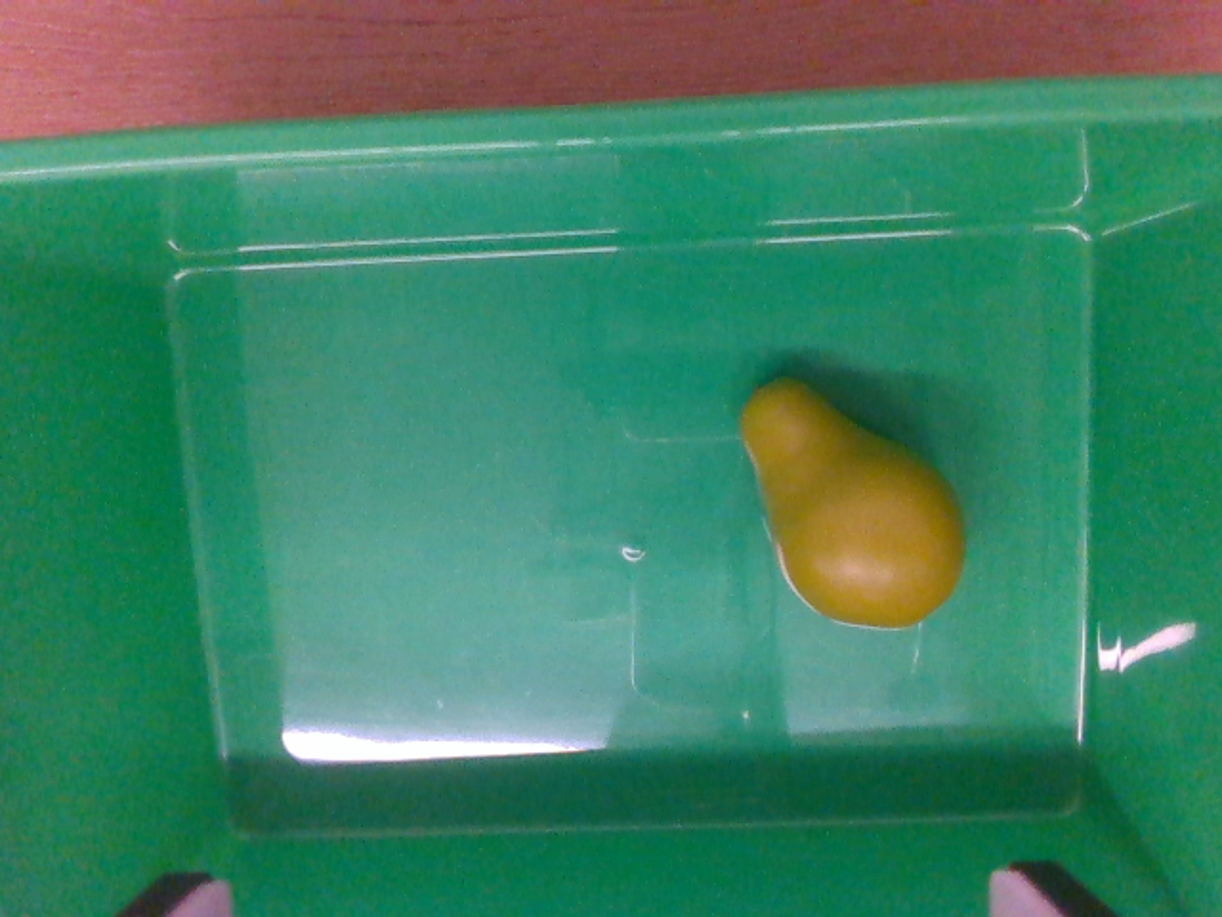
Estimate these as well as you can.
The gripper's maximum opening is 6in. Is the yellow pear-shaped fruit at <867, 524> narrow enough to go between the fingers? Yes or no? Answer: yes
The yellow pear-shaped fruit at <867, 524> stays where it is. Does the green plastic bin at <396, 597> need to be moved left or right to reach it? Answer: right
